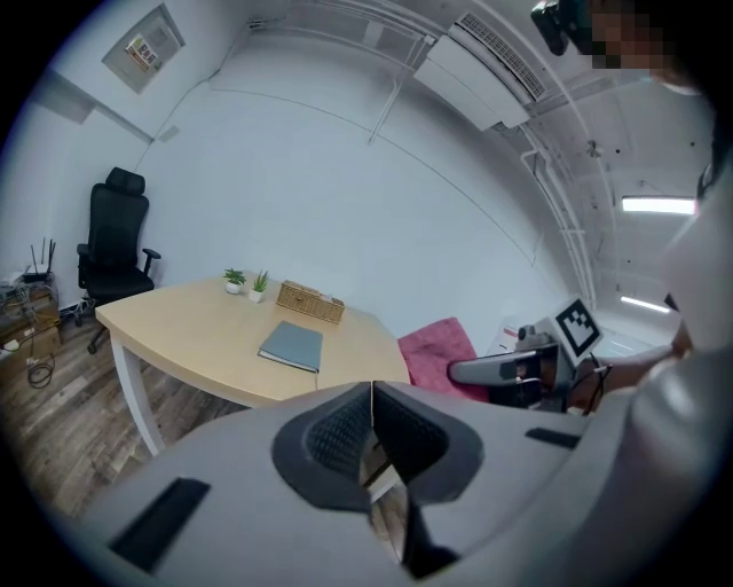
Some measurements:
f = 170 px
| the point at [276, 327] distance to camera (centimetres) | 50.1 |
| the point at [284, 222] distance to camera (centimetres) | 114.2 |
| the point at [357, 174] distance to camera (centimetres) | 119.3 |
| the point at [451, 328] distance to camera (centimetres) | 20.6 |
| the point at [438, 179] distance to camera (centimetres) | 134.4 |
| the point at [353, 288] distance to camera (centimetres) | 135.1 |
